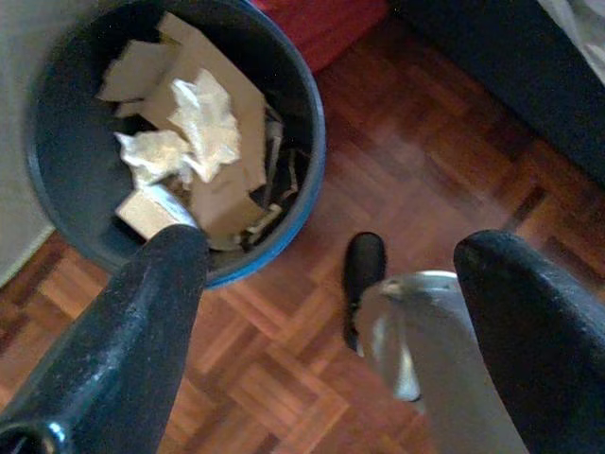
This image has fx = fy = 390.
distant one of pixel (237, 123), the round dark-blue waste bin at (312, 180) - Pixel (237, 123).
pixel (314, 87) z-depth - 38 cm.
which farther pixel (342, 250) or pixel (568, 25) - Pixel (342, 250).
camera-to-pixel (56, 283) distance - 67 cm.
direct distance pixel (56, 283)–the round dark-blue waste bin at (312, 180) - 56 cm.
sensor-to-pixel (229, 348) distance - 66 cm.
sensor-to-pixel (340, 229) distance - 66 cm.
